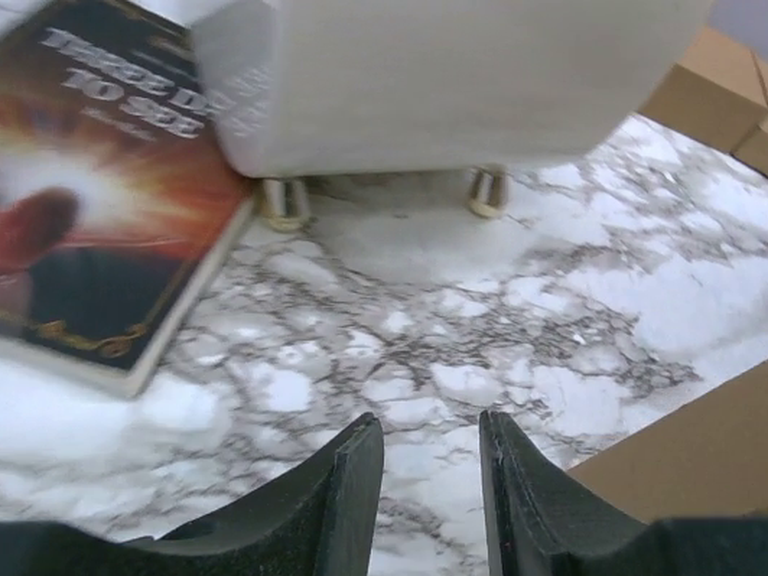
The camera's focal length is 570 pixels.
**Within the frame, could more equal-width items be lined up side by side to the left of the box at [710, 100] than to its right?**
yes

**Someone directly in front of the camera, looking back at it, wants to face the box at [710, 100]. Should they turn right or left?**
left

